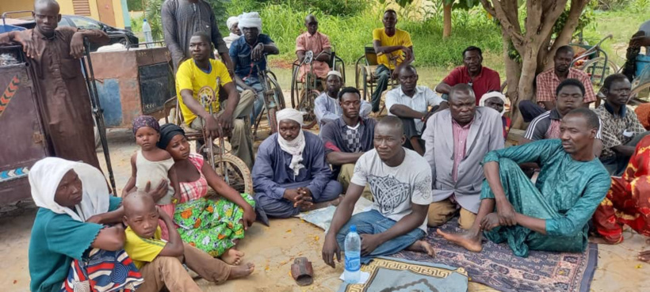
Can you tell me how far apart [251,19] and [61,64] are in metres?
2.56

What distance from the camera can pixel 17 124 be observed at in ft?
12.0

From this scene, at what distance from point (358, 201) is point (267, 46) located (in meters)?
2.79

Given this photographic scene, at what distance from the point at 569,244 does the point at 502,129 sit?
0.99 metres

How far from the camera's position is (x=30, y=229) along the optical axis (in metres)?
3.95

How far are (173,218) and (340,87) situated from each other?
299 centimetres

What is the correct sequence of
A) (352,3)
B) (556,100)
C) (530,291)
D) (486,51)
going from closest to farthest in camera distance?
(530,291) → (556,100) → (486,51) → (352,3)

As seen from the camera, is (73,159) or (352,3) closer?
(73,159)

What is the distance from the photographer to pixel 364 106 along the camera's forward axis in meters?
4.86

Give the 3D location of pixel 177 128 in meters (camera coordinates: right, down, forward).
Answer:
(-1.07, -0.13, 3.30)

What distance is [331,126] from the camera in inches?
175

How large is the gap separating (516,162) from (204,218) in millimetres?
2321

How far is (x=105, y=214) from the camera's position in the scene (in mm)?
2473

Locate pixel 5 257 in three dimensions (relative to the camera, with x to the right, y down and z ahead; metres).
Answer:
(-2.44, 0.85, 3.47)

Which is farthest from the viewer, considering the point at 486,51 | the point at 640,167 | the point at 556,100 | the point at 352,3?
the point at 352,3

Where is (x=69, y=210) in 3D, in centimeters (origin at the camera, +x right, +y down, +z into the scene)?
(-130, 33, 231)

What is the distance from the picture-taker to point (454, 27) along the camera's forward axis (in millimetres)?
13461

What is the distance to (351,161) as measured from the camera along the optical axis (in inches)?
165

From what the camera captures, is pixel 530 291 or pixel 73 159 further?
pixel 73 159

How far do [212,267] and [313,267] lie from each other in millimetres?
745

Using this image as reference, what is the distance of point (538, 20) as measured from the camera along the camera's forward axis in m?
5.12

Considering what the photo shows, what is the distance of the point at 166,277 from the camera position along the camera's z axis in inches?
97.3

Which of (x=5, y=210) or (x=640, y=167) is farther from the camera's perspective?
(x=5, y=210)
